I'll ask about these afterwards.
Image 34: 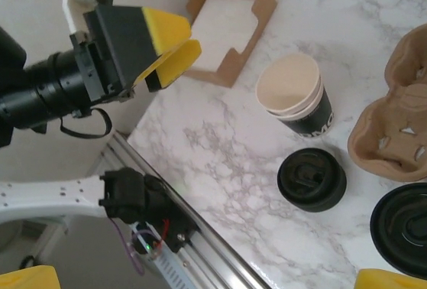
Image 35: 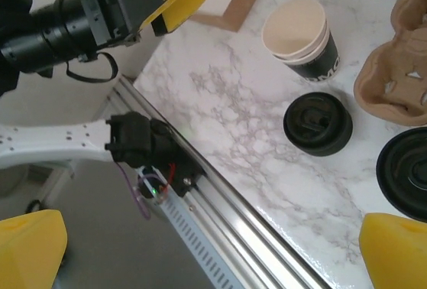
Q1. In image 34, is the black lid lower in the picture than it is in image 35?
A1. Yes

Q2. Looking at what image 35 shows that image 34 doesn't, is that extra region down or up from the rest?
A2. Down

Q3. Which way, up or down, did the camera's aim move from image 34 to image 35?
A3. Down

